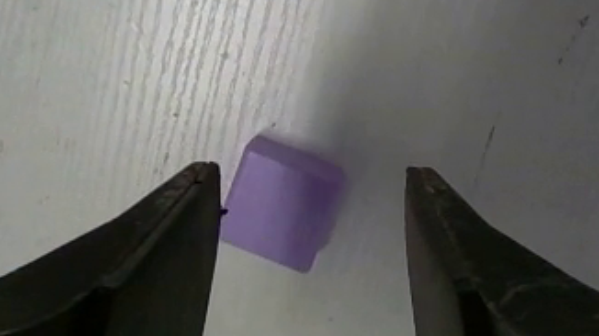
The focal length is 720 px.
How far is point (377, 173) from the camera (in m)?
0.21
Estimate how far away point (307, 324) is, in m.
0.23
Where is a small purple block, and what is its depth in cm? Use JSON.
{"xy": [278, 206], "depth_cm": 20.4}
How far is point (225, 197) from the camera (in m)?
0.22
